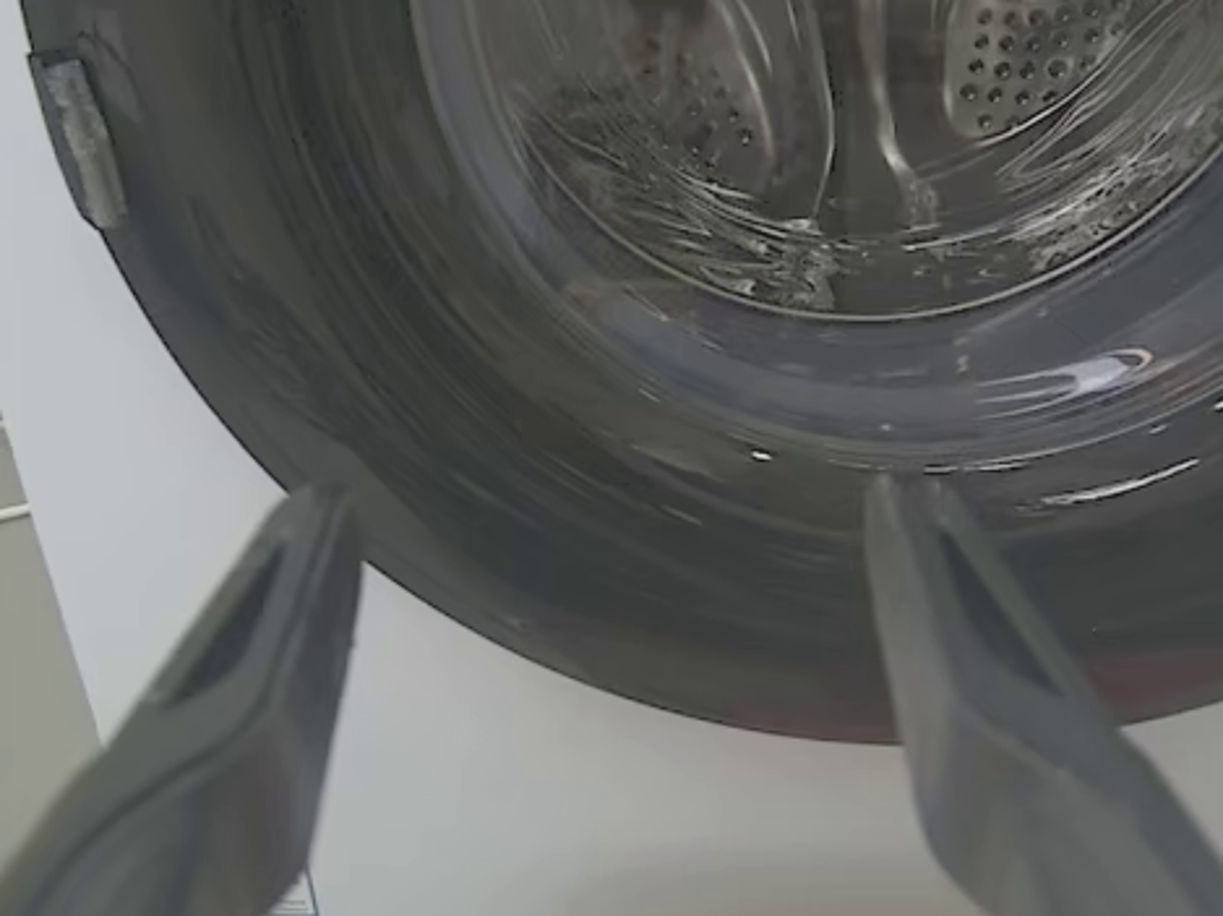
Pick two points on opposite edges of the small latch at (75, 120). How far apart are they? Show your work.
Real size: about 4.7 cm
Endpoints: (55, 55), (109, 229)
Size in pixels = sqrt((109 - 55)^2 + (229 - 55)^2) = 182 px
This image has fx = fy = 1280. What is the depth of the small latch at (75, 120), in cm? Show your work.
Depth = focal length * real size / size in pixels = 1280 * 4.7 / 182 = 33.1 cm
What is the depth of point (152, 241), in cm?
36.1
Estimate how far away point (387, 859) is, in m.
0.548
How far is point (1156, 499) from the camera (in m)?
0.405
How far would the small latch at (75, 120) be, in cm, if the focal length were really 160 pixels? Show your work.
Depth = focal length * real size / size in pixels = 160 * 4.7 / 182 = 4.1 cm
